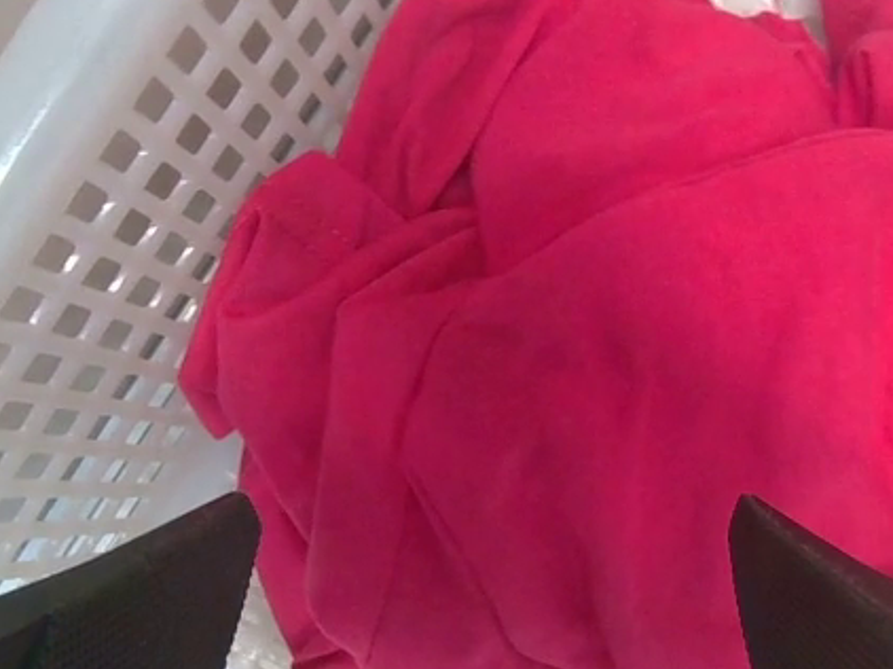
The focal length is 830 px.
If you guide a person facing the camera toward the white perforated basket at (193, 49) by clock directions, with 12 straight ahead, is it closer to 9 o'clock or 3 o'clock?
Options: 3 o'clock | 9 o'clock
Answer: 3 o'clock
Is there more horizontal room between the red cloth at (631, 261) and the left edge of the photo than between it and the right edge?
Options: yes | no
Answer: yes
